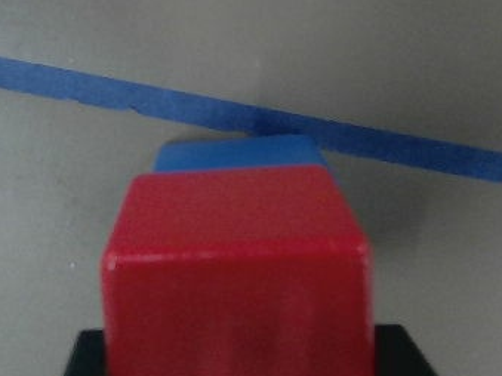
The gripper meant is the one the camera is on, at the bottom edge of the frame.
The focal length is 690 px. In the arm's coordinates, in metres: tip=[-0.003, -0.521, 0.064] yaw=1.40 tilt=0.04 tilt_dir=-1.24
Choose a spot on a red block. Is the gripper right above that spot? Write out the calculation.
Red block: at (239, 327)
Spot straight below the gripper: (238, 361)
Gap right in the picture ≈ 0.000 m
Gap up in the picture ≈ 0.020 m
Picture right, in the arm's axes = (cos(yaw), sin(yaw)) = (cos(1.40), sin(1.40)) = (0.170, 0.985)
Picture up, in the arm's axes = (-sin(yaw), cos(yaw)) = (-0.985, 0.170)
Move = gap right × picture right + gap up × picture up = 0.000 × (0.170, 0.985) + 0.020 × (-0.985, 0.170) = (-0.020, 0.003) m
Target = tip + move = (-0.003, -0.521) + (-0.020, 0.003) = (-0.023, -0.518) m
Length of the move = √((-0.020)² + 0.003²) = 0.02022 m
Lined up (within 0.02 m)? 0.02022 ≥ 0.02, so no
